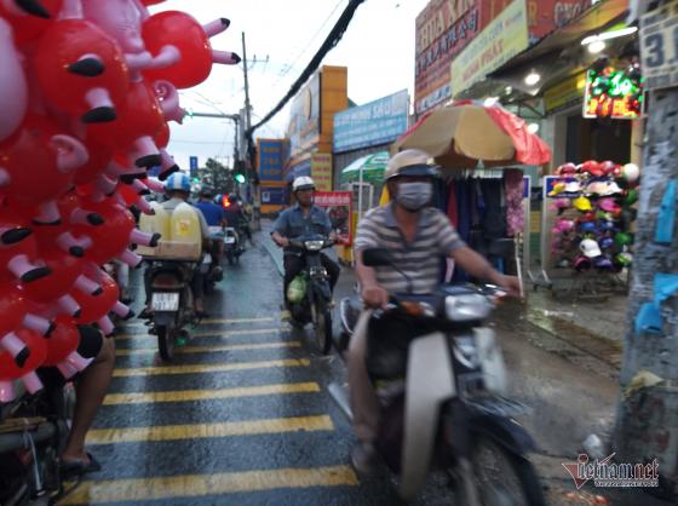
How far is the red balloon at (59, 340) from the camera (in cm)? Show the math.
Endpoints: (62, 316), (56, 365)
Physical span ≈ 19.8 cm
Span in the image = √((62 − 56)² + (365 − 316)²) = 49 px
Focal length ≈ 560 px
Depth = focal length × physical span / span in the image = 560 × 19.8 / 49 = 226.3 cm
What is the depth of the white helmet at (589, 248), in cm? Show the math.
Endpoints: (579, 248), (600, 248)
Physical span ≈ 29.7 cm
Span in the image = 600 − 579 = 21 px
Depth = focal length × physical span / span in the image = 560 × 29.7 / 21 = 792.0 cm
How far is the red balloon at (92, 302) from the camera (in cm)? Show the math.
Endpoints: (76, 318), (119, 292)
Physical span ≈ 21.6 cm
Span in the image = √((119 − 76)² + (318 − 292)²) = 50 px
Depth = focal length × physical span / span in the image = 560 × 21.6 / 50 = 241.9 cm
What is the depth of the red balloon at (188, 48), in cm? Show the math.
Endpoints: (179, 10), (179, 89)
Physical span ≈ 28.3 cm
Span in the image = 89 − 10 = 79 px
Depth = focal length × physical span / span in the image = 560 × 28.3 / 79 = 200.6 cm
